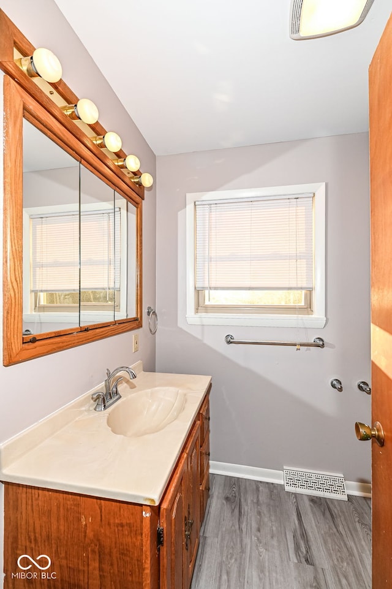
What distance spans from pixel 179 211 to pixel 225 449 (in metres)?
1.81

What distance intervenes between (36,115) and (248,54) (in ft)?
3.22

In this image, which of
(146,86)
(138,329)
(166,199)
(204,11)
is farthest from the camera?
(166,199)

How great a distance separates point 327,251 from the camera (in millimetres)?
1841

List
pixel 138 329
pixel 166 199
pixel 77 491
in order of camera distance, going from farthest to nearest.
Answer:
pixel 166 199
pixel 138 329
pixel 77 491

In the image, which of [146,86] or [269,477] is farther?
[269,477]

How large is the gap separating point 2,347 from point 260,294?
63.7 inches

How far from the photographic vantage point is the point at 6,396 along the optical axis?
0.81 metres

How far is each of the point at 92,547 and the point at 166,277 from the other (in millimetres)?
1581

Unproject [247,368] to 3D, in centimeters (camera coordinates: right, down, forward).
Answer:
(37, 53, 196)

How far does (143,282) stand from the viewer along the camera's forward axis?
188 cm

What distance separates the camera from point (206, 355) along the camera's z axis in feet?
6.63

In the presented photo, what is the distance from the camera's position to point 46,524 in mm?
775

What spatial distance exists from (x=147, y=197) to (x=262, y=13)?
1.15 meters

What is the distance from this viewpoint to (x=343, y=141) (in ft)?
6.01

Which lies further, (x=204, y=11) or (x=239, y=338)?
(x=239, y=338)

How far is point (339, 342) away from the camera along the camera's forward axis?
183 centimetres

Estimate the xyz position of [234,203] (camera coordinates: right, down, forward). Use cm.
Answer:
(29, -67, 200)

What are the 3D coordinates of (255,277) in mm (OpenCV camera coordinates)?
(426, -119, 1955)

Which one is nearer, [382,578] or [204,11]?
[382,578]

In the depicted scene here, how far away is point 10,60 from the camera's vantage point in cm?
79

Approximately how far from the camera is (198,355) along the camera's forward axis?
6.68 feet

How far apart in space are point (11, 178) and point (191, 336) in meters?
1.50
